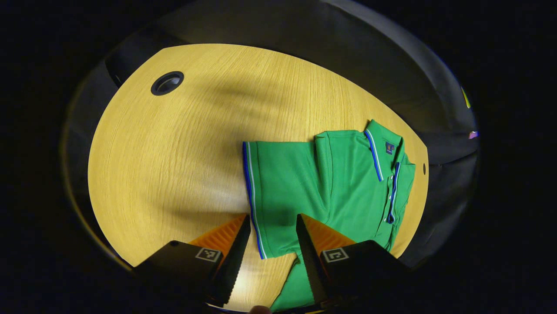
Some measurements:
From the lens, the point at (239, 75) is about 158 mm away.
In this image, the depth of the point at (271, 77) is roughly 171 mm.
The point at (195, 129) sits 131 mm from the camera.
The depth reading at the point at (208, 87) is 142 mm.
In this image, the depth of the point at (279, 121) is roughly 162 mm.
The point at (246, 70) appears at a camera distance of 162 mm.
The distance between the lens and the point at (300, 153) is 160 mm.
